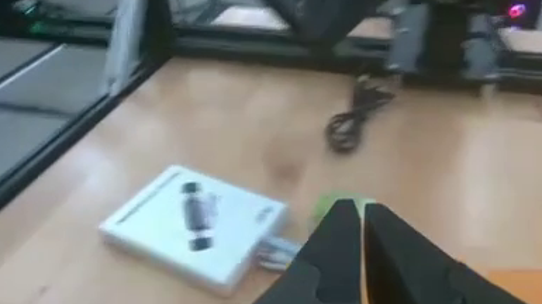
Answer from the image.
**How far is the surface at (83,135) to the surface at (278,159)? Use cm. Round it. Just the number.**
20

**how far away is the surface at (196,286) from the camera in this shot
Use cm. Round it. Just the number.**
32

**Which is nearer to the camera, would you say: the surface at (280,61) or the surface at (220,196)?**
surface at (220,196)

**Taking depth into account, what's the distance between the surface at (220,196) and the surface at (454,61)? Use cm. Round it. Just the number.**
31

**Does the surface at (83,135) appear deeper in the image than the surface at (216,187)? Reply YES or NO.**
YES

